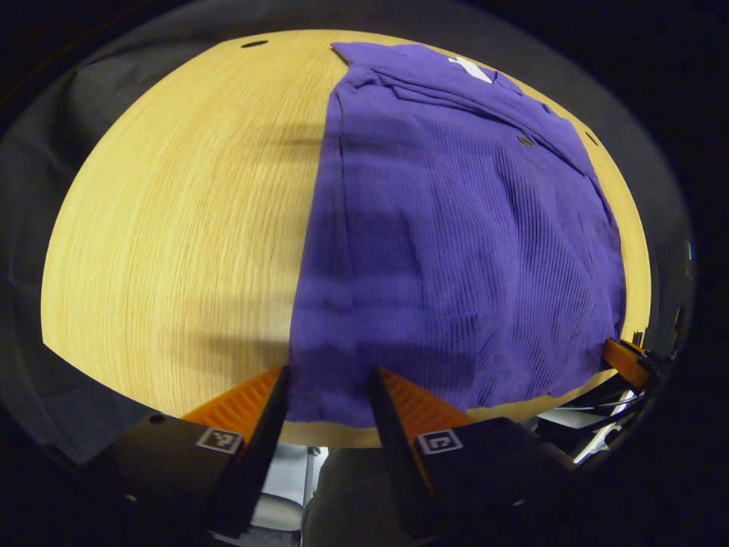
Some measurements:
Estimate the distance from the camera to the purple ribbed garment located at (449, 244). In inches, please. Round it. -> Approximately 6 inches.
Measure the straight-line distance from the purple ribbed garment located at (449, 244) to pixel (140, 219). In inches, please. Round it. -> Approximately 9 inches.
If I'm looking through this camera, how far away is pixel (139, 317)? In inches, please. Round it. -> Approximately 5 inches.
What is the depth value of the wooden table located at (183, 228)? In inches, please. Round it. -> Approximately 5 inches.
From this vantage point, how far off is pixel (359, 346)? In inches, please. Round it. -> Approximately 5 inches.
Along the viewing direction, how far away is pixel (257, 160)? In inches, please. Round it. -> Approximately 6 inches.
